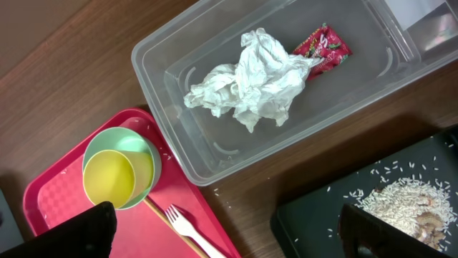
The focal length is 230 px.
### How far does the TCP still need to travel forward to reach the level of the white tissue @ (255,86)? Report lengths in inches.
9.0 inches or so.

### How far does the TCP still need to travel forward to reach the level of the red tray @ (56,201)? Report lengths in inches.
9.6 inches or so.

### How far does the TCP still need to travel forward to reach the level of the white plastic fork @ (183,226)? Report lengths in inches.
7.4 inches or so.

### How far does the TCP still need to travel forward to reach the level of the shiny red wrapper @ (325,46)? Report lengths in inches.
10.0 inches or so.

